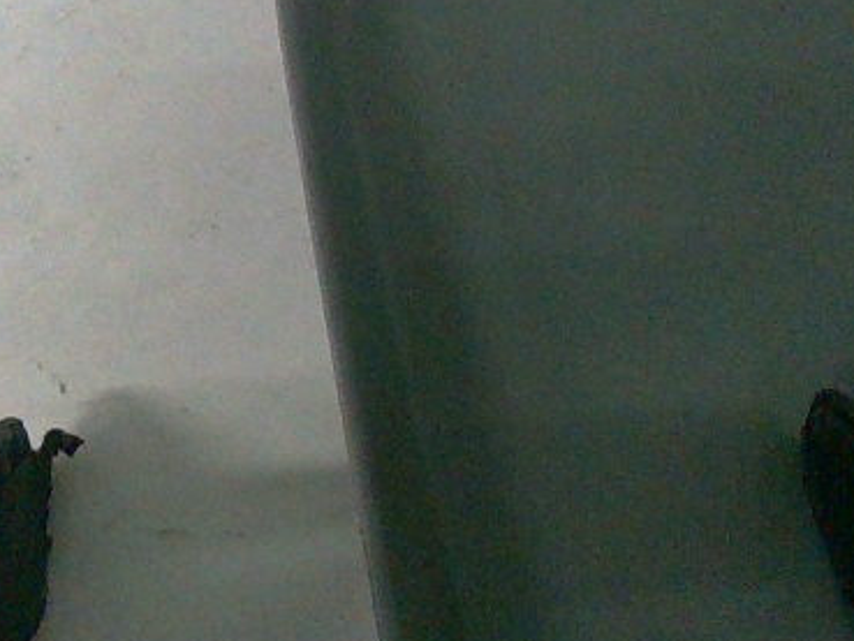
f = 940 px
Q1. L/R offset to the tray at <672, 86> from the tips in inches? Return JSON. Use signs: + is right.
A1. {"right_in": 1.7}

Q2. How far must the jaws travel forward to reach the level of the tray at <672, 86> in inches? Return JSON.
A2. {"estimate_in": 2.1}

